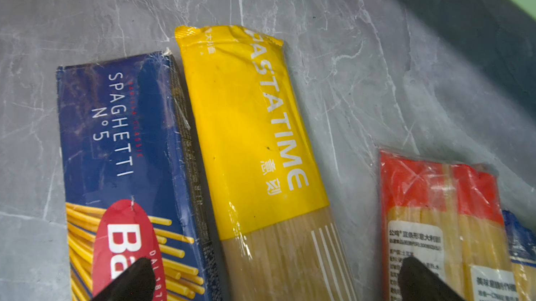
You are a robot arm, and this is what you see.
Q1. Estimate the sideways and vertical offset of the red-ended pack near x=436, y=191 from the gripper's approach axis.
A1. right: 4.5 inches, down: 1.1 inches

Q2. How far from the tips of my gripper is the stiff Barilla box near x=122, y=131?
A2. 4.7 inches

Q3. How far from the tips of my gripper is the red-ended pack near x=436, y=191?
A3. 5.5 inches

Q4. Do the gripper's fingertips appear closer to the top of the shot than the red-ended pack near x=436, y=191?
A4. no

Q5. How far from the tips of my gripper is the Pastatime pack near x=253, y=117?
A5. 3.8 inches

